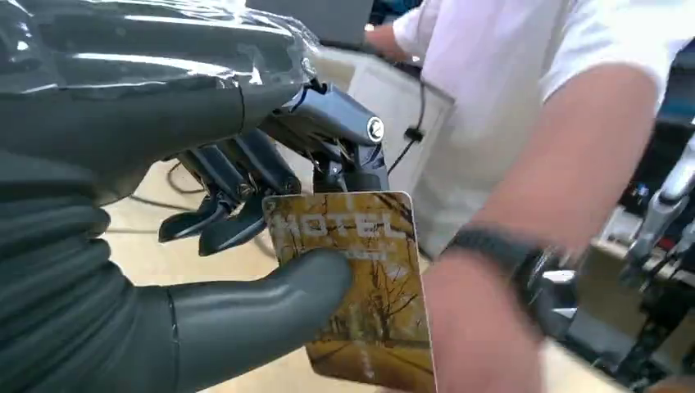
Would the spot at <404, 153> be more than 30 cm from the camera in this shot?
Yes
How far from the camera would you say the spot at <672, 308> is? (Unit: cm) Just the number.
174.1
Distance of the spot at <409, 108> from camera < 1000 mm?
Yes
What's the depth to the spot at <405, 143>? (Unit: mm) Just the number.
488
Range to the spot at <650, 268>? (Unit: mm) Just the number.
1899
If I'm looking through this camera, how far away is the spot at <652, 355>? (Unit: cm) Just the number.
173.9
